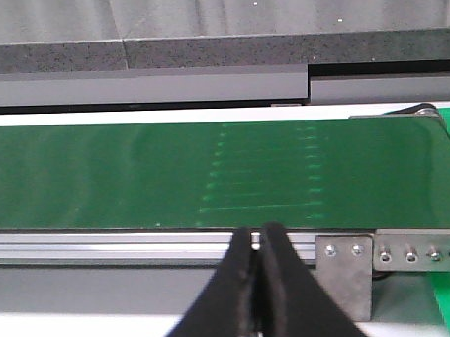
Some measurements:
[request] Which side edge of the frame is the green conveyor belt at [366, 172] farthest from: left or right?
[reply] left
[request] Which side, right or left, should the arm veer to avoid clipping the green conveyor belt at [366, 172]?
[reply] left
